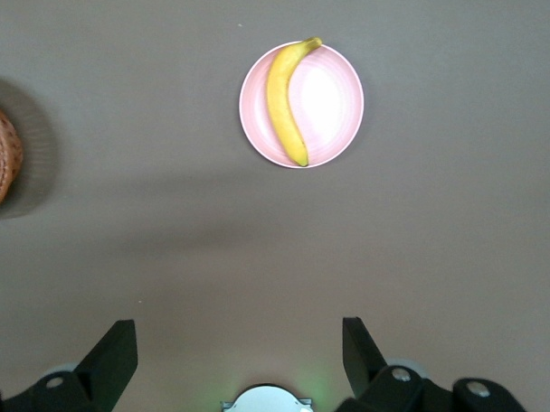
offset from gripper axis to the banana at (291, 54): 0.058 m to the right / 0.228 m up
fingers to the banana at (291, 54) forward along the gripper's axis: 0.383 m
